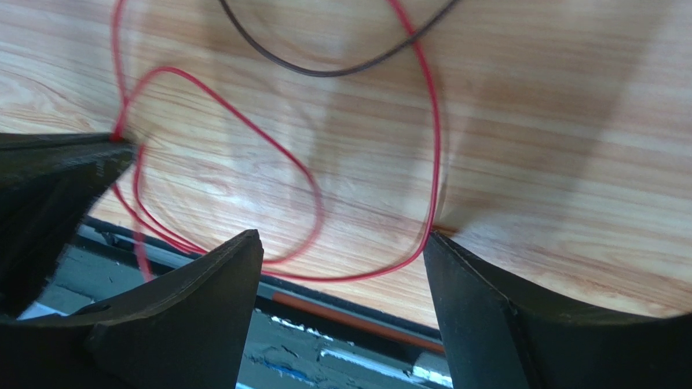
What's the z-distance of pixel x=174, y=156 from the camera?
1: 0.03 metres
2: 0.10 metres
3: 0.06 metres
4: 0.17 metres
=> 4
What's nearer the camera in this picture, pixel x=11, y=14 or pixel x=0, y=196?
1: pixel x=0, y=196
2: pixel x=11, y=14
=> 1
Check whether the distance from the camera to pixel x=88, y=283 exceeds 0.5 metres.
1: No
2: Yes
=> 1
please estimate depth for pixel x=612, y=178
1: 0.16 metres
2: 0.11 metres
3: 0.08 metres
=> 2
